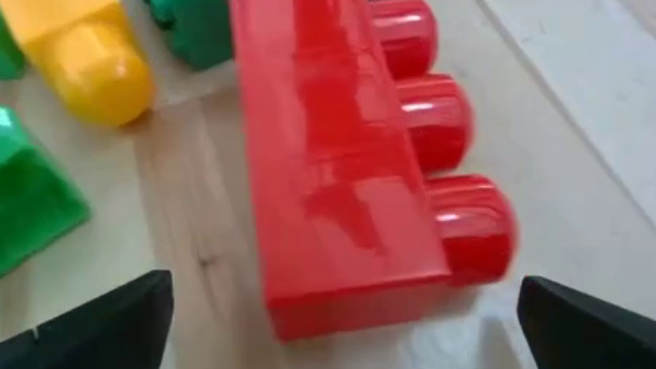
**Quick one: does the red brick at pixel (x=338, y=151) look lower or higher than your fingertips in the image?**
In the image, the red brick at pixel (x=338, y=151) appears higher than the fingertips.

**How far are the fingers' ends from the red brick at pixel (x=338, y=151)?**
Distance is 0.032 metres.

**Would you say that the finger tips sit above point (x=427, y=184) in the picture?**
No.

